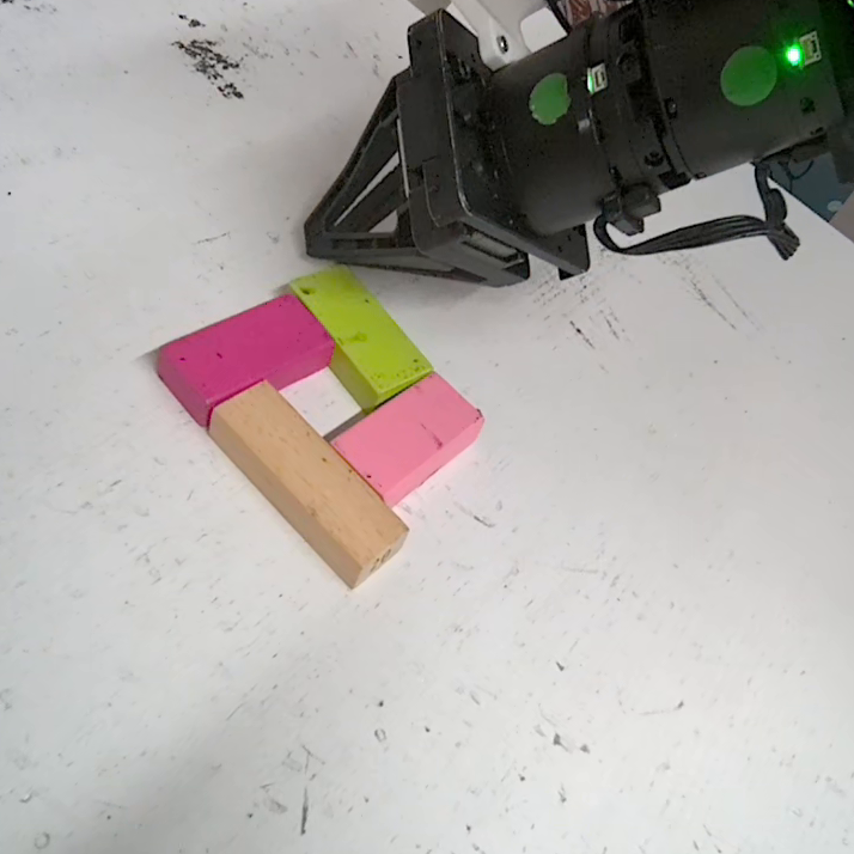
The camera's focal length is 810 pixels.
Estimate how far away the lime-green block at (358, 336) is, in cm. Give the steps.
Physical span ~ 6.2 cm
Opposite edges: (312, 274), (401, 393)
Apparent span = sqrt((401 - 312)**2 + (393 - 274)**2) = 149 px
Depth = focal length * physical span / apparent span = 810 * 6.2 / 149 = 33.7 cm
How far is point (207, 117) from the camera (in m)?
0.39
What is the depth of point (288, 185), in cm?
38.0
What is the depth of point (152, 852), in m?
0.21
